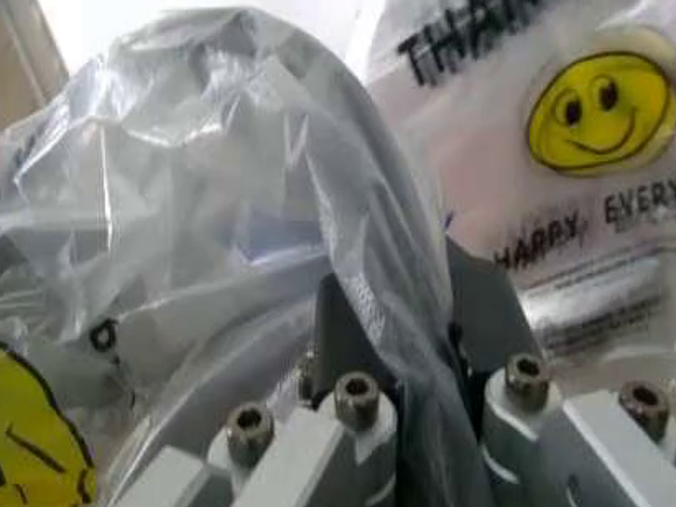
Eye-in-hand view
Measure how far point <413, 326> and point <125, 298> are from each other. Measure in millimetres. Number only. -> 92
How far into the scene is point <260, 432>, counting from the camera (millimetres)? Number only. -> 86
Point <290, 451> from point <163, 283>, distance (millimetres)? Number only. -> 90
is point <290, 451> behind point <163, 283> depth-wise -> No
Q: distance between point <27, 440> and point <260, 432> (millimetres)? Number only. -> 111
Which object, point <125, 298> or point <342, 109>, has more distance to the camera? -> point <125, 298>
